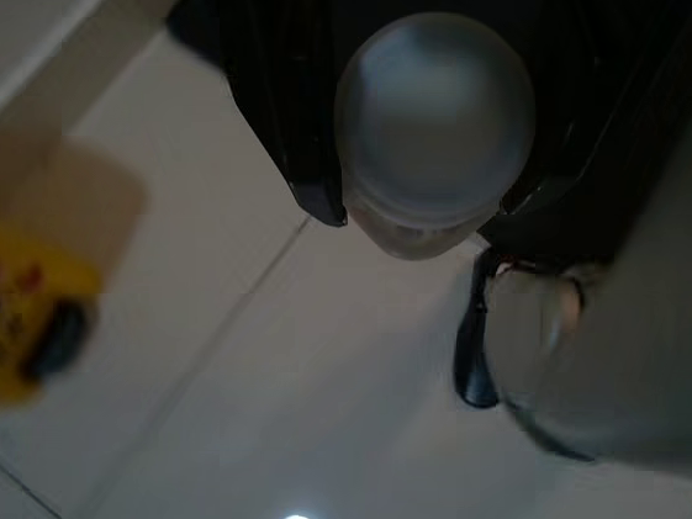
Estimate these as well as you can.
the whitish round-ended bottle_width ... 3 centimeters.
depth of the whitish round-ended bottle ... 8 centimeters.
